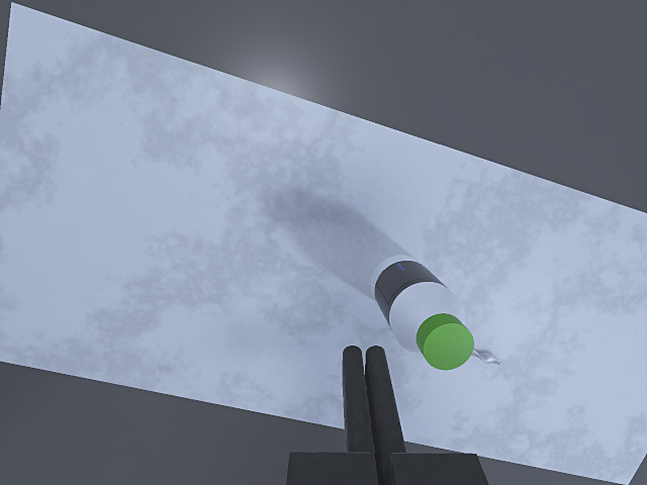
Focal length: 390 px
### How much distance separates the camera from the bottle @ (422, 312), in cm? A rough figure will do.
23 cm

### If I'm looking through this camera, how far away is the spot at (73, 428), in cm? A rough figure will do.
33 cm

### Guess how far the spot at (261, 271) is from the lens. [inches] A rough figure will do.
12 in

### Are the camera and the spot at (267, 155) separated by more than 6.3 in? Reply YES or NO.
YES

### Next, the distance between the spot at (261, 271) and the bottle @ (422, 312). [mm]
133 mm

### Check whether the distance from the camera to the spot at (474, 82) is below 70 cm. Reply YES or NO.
YES

